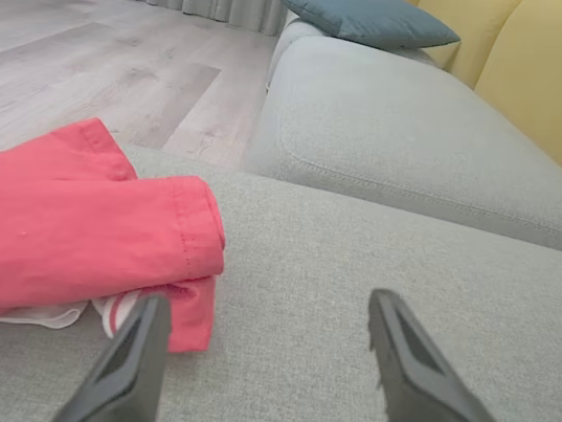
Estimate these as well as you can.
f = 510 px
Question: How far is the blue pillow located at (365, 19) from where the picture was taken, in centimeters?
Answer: About 170.0 centimeters.

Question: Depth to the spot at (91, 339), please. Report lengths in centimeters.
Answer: Approximately 25.0 centimeters.

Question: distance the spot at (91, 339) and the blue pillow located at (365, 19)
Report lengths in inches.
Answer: My estimate is 64.6 inches.

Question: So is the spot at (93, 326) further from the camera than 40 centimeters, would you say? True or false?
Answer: False.

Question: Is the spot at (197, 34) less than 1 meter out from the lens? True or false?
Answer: False.

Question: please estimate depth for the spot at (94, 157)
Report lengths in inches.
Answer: Looks like 13.2 inches.

